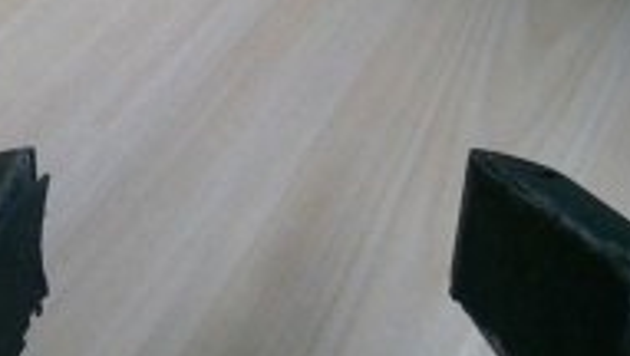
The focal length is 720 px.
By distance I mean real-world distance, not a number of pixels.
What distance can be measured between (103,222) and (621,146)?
0.432 feet

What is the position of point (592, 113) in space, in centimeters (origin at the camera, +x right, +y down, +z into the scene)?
(7.0, -1.7, 20.0)

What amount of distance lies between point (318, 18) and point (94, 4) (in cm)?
6.0

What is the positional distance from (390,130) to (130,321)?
0.079m

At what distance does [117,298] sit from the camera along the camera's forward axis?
5.50 inches

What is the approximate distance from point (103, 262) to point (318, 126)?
62mm

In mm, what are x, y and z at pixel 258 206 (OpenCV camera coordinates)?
(-13, 6, 160)

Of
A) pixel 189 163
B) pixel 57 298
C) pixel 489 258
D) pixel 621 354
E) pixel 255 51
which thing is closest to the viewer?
pixel 621 354

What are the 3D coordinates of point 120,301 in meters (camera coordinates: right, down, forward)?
(-0.039, 0.025, 0.140)

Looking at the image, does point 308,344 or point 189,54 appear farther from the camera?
point 189,54

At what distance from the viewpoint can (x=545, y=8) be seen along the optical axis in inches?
8.57

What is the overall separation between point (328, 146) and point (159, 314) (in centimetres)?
5.8

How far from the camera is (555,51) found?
0.686 feet

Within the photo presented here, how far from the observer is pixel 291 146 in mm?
170

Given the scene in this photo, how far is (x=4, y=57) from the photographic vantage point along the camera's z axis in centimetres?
16.1

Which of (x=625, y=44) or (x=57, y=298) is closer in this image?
(x=57, y=298)

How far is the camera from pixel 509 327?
0.093 metres

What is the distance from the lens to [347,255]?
0.159m

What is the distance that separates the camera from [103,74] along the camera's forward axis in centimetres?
16.6

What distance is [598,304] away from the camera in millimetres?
77

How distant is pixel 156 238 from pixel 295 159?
3.9cm

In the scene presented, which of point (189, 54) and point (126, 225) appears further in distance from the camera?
point (189, 54)

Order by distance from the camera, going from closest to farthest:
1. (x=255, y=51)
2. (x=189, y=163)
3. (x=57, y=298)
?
(x=57, y=298) → (x=189, y=163) → (x=255, y=51)
